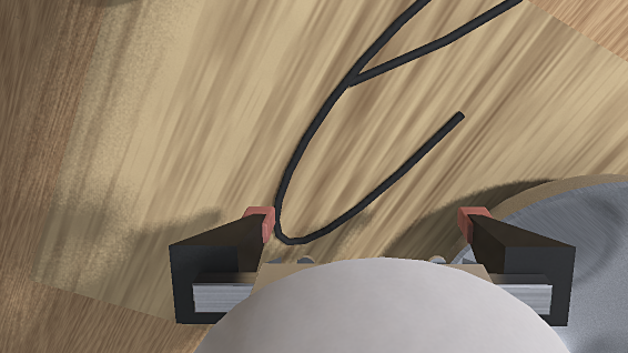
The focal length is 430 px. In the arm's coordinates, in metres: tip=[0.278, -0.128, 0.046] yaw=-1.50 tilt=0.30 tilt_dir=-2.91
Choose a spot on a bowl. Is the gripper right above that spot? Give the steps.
Bowl: at (619, 266)
Going straight down, the gripper lands at: (357, 138)
Gap right in the image ≈ 0.155 m
Gap up in the image ≈ -0.090 m
Image right, in the arm's axes = (cos(yaw), sin(yaw)) = (cos(-1.50), sin(-1.50)) = (0.071, -0.997)
Image up, in the arm's axes = (-sin(yaw), cos(yaw)) = (0.997, 0.071)
Move = gap right × image right + gap up × image up = 0.155 × (0.071, -0.997) + (-0.090) × (0.997, 0.071) = (-0.079, -0.161) m
Goal = tip + move = (0.278, -0.128) + (-0.079, -0.161) = (0.199, -0.289) m
Distance to move = √((-0.079)² + (-0.161)²) = 0.179 m
Lined up (within 0.02 m)? 0.179 ≥ 0.02, so no
